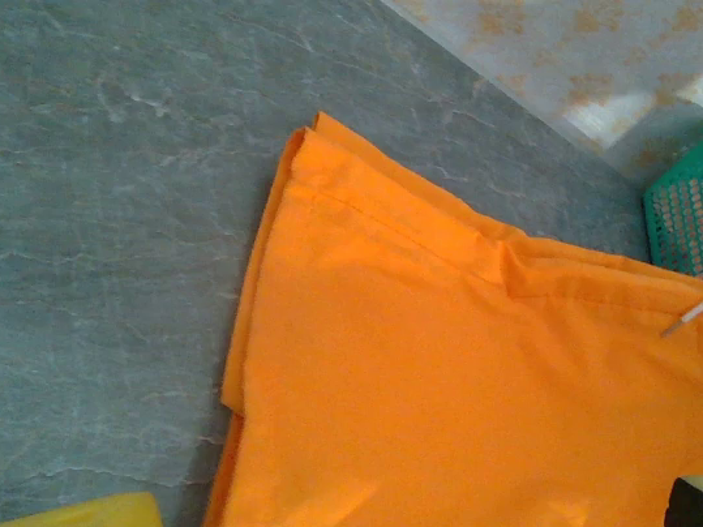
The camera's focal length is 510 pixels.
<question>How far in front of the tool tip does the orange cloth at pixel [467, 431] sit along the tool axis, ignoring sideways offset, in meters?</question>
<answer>Roughly 0.199 m.</answer>
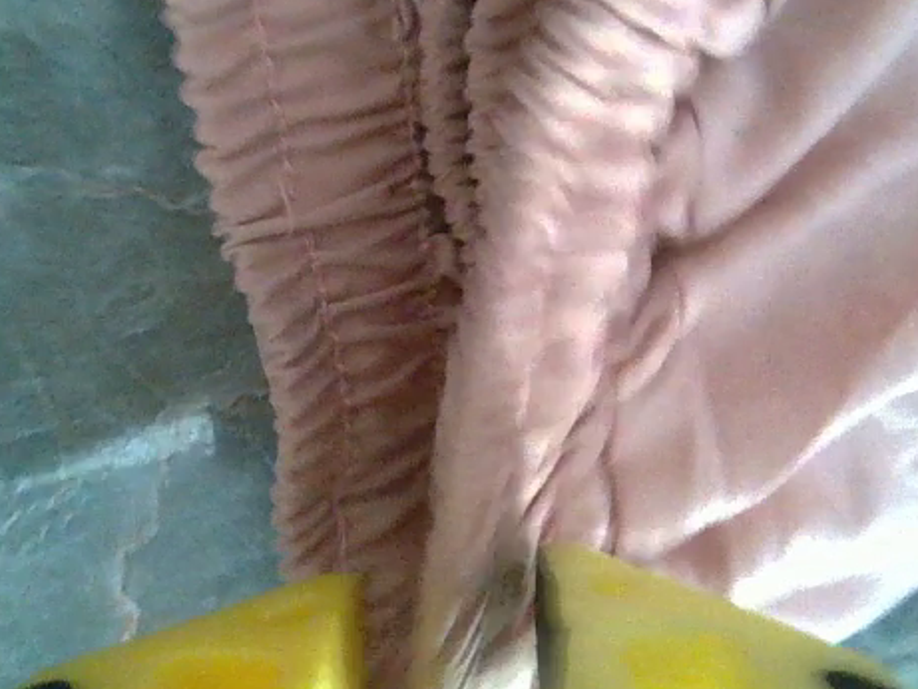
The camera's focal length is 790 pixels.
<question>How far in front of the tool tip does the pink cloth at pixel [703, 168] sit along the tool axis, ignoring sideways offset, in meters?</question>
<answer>Roughly 0.055 m.</answer>
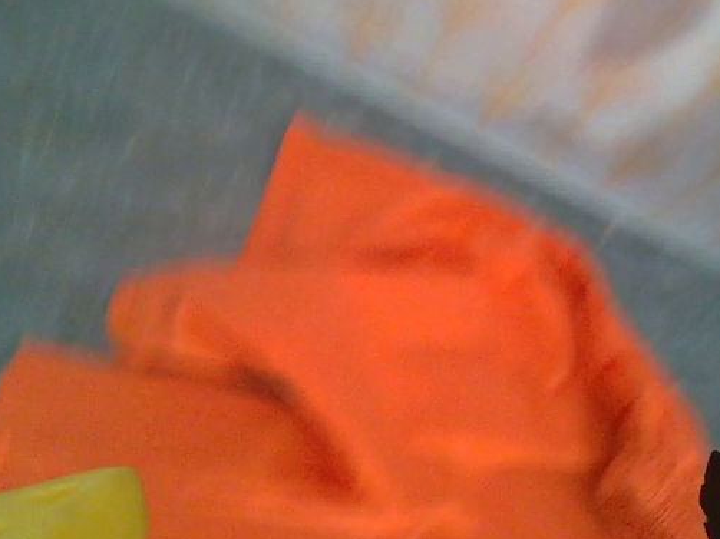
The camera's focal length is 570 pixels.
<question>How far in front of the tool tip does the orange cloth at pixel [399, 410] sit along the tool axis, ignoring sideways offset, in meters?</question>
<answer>Roughly 0.229 m.</answer>
